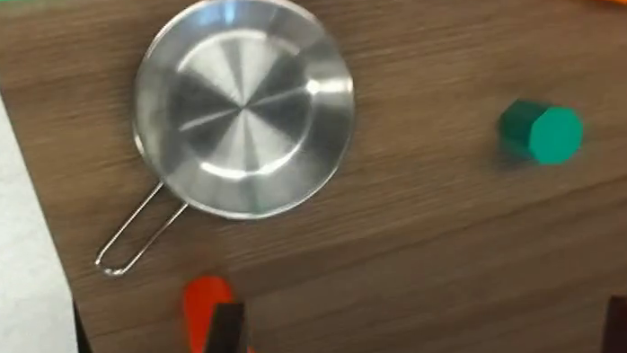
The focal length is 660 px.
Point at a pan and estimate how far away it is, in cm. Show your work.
Pixel: (243, 83)
Edge pixels: (133, 122), (337, 168)
Apparent size = √((337 − 133)² + (168 − 122)²) = 209 px
True size ≈ 12.9 cm
Distance = focal length × true size ÷ apparent size = 660 × 12.9 ÷ 209 = 40.7 cm
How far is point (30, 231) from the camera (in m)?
1.10
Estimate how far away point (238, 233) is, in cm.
44.8
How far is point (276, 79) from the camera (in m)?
0.41
